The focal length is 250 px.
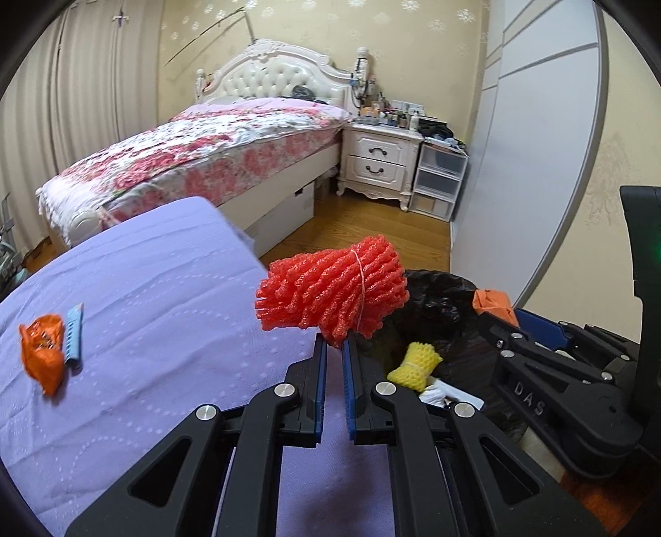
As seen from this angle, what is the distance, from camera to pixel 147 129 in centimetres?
198.4

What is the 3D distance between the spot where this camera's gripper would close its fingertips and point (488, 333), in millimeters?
99

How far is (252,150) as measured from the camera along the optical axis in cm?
83.5

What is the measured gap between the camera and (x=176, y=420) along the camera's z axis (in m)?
0.114

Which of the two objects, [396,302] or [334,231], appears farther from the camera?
[334,231]

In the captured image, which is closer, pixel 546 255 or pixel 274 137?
pixel 546 255

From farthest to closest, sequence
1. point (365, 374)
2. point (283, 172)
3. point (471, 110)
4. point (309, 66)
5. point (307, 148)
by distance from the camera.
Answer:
point (309, 66) > point (471, 110) > point (307, 148) > point (283, 172) > point (365, 374)

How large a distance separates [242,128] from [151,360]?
97.2 cm

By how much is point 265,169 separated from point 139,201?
58.6 cm

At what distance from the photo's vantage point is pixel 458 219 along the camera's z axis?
1458mm

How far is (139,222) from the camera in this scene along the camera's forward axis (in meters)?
0.284

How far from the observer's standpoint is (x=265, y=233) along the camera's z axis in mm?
1187

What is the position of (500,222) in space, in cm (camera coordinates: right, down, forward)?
(50.1, -16.5, 63.2)

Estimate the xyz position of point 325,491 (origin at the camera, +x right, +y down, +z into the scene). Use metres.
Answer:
(-0.004, 0.111, 0.097)

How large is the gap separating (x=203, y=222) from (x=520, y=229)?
2.082 feet

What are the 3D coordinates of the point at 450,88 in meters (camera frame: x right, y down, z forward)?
(0.884, -1.430, 1.370)

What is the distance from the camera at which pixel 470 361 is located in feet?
1.039

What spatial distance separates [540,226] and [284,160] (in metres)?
1.033

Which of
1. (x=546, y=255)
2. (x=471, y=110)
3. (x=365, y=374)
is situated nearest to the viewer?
(x=365, y=374)

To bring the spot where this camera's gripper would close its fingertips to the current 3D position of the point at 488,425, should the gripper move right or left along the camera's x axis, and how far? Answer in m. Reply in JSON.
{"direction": "right", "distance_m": 0.045}

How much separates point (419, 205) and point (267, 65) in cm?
183.5

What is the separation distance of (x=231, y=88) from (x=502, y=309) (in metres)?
2.756

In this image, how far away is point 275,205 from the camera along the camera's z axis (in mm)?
1151

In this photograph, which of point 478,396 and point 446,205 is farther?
point 446,205

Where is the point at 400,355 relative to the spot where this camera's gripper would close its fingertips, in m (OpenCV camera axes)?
(0.097, 0.080, 0.220)

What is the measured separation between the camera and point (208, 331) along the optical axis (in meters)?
0.166

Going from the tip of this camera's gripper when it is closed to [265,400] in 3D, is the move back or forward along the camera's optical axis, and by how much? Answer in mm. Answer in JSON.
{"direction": "back", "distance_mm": 61}
